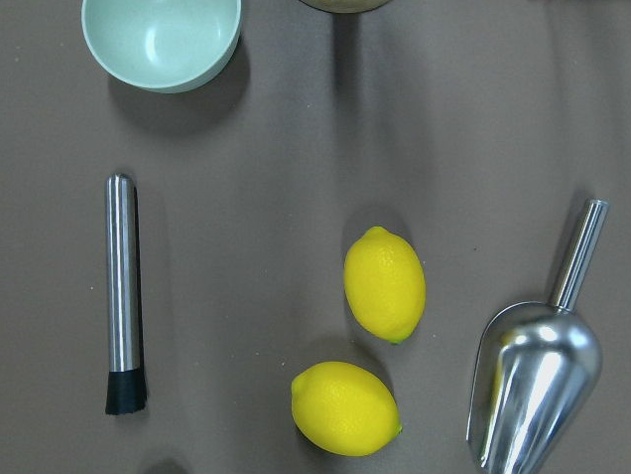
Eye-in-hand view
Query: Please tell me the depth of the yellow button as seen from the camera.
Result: no yellow button visible
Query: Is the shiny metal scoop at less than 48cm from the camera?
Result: yes
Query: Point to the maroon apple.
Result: not in the image
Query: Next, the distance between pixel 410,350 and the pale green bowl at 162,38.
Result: 36.3cm
